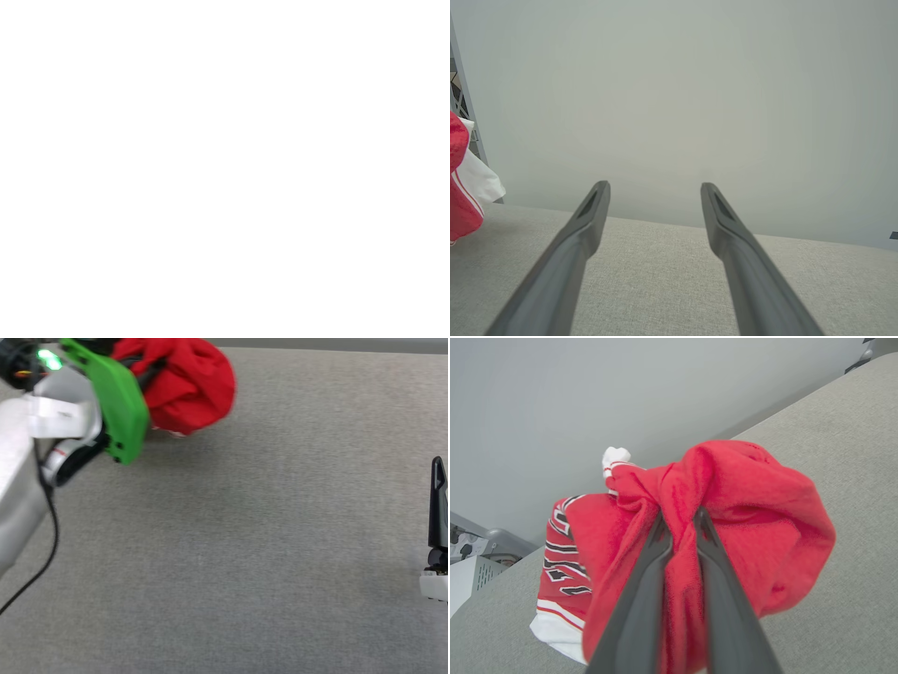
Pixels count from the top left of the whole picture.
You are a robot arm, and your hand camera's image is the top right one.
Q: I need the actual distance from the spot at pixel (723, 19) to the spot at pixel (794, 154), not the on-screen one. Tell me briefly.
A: Close to 31.3 cm.
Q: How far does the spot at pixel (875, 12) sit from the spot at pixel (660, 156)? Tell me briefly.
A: They're about 47.5 cm apart.
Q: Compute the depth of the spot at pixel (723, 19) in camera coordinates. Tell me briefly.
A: I'd estimate 44.9 cm.
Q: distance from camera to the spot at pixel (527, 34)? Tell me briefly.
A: Somewhere near 51.8 cm.
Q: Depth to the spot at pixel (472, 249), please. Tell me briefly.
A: 29.8 cm from the camera.
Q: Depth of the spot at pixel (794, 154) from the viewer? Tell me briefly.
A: Roughly 52.3 cm.
